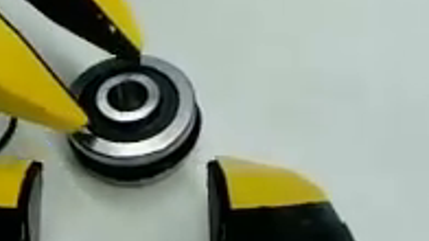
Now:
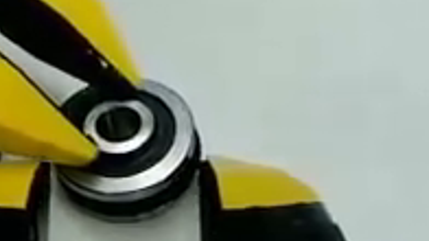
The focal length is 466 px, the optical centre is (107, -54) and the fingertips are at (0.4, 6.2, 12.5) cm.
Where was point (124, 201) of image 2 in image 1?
[128, 166]
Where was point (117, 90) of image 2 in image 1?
[126, 60]
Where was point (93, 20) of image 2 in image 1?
out of view
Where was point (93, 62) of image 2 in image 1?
[102, 27]
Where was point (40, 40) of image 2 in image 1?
[56, 5]
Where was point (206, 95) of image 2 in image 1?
[209, 78]
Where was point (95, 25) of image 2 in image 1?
out of view
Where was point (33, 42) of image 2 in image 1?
[50, 7]
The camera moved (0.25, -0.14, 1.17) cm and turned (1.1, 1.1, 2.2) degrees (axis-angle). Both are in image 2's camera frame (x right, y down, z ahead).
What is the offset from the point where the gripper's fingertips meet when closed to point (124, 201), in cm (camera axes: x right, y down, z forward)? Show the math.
Match in image 1: (128, 166)
Lens distortion: too large to triangulate
Depth by eye ≈ 10.9 cm
Right of the camera ≈ 0.4 cm
Down from the camera ≈ 6.7 cm
Offset = (right, down, depth) − fingertips = (0.4, 6.7, 10.9) − (0.4, 6.2, 12.5) = (0.0, 0.5, -1.6) cm
Would the fingertips close on that exact spot? yes
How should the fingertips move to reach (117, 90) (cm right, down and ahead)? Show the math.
Match in image 1: (126, 60)
Lens distortion: too large to triangulate
Depth by eye ≈ 13.2 cm
Right of the camera = (x − centre x) × depth / focal length = (117 − 107) × 13.2 / 466 = 0.3 cm
Down from the camera = (y − centre y) × depth / focal length = (90 − (-54)) × 13.2 / 466 = 4.1 cm
Offset = (right, down, depth) − fingertips = (0.3, 4.1, 13.2) − (0.4, 6.2, 12.5) = (-0.1, -2.1, 0.7) cm
Would the fingertips close on that exact spot? no
